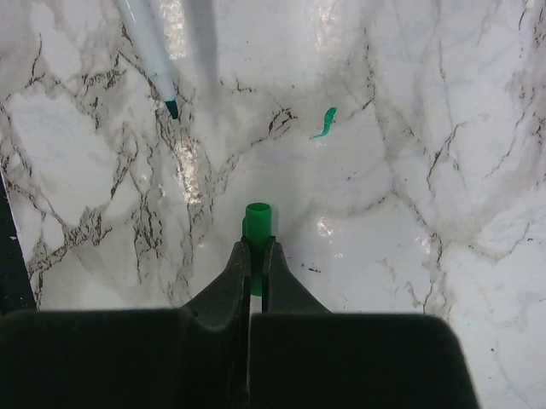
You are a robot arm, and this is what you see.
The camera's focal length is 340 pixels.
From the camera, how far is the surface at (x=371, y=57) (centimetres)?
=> About 13.1 centimetres.
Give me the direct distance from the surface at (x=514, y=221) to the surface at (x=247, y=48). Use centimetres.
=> About 14.1 centimetres.
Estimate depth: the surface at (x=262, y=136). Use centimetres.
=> About 14.1 centimetres.
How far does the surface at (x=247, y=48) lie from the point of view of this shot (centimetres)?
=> About 13.0 centimetres.
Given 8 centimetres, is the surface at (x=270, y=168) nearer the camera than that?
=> No.
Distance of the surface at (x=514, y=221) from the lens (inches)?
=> About 6.0 inches.
